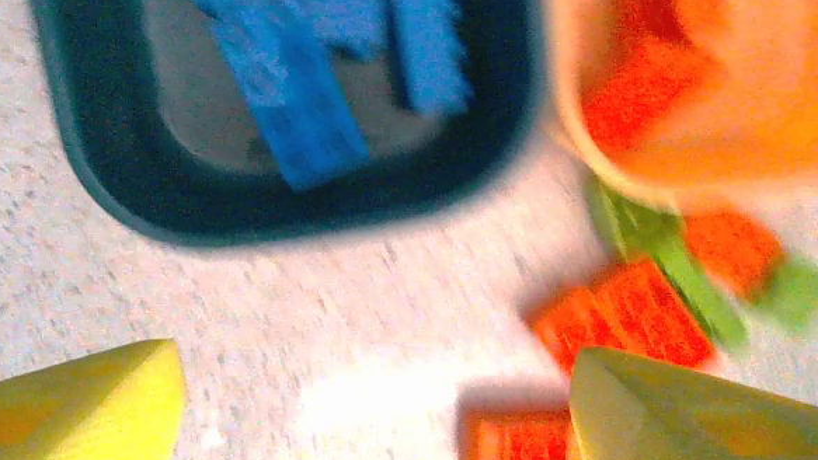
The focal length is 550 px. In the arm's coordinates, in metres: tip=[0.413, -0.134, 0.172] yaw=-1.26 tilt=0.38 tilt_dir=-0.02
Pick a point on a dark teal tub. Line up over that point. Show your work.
Dark teal tub: pixel (104, 132)
Spot straight below the gripper: (342, 243)
Gap right in the picture: about -0.083 m
Gap up in the picture: about 0.037 m
Picture right, in the arm's axes = (cos(yaw), sin(yaw)) = (cos(-1.26), sin(-1.26)) = (0.306, -0.952)
Picture up, in the arm's axes = (-sin(yaw), cos(yaw)) = (0.952, 0.306)
Move = gap right * picture right + gap up * picture up = -0.083 * (0.306, -0.952) + 0.037 * (0.952, 0.306) = (0.010, 0.090) m
New position = tip + move = (0.413, -0.134) + (0.010, 0.090) = (0.423, -0.044) m
Distance to move = sqrt(0.010^2 + 0.090^2) = 0.091 m
Lined up before the move (within 0.02 m)? 0.091 >= 0.02, so no
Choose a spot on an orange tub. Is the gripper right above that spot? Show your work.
Orange tub: pixel (559, 6)
Spot straight below the gripper: (342, 243)
Gap right in the picture: about 0.073 m
Gap up in the picture: about 0.080 m
Picture right, in the arm's axes = (cos(yaw), sin(yaw)) = (cos(-1.26), sin(-1.26)) = (0.306, -0.952)
Picture up, in the arm's axes = (-sin(yaw), cos(yaw)) = (0.952, 0.306)
Move = gap right * picture right + gap up * picture up = 0.073 * (0.306, -0.952) + 0.080 * (0.952, 0.306) = (0.098, -0.045) m
New position = tip + move = (0.413, -0.134) + (0.098, -0.045) = (0.511, -0.179) m
Distance to move = sqrt(0.098^2 + (-0.045)^2) = 0.108 m
Lined up (within 0.02 m)? 0.108 >= 0.02, so no
